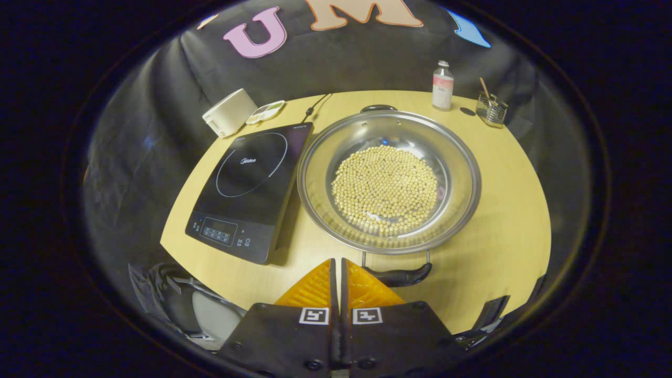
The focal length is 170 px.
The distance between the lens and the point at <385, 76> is 469mm.
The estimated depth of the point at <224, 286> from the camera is 248mm.
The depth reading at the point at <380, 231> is 257mm.
